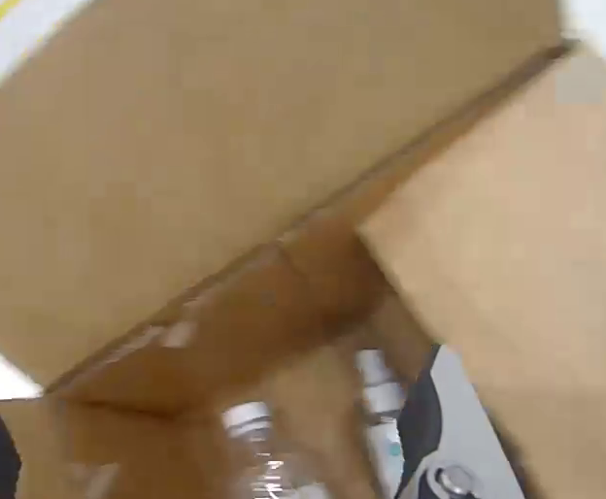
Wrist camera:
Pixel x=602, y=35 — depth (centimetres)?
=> 41.5 cm
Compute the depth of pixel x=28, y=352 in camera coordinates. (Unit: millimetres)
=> 223 mm
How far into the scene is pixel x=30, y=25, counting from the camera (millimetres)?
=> 1656 mm
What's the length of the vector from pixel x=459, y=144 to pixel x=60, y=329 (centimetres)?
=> 21.8 cm
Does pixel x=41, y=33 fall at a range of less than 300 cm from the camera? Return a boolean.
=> true
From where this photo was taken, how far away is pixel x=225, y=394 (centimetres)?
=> 34.1 cm
